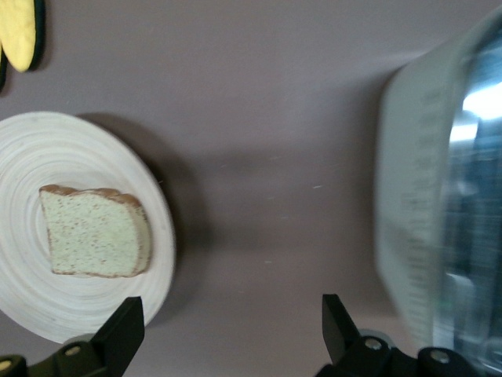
To aim at the plate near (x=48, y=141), where should the TCP go, across and up or down? Reply in plain English.
=> 23.1 cm left and 9.4 cm up in the end effector's frame.
How far does the TCP still need to travel forward to reach the level of the plate? Tell me briefly.
=> Around 20.9 cm to go.
With respect to the gripper, is the toast located on the left or on the right? Tell me briefly.
=> Easy: left.
Advance the TCP 13 cm along its approach direction: would it remain short of the toast? Write 1 for yes and 0 for no.
=> 1
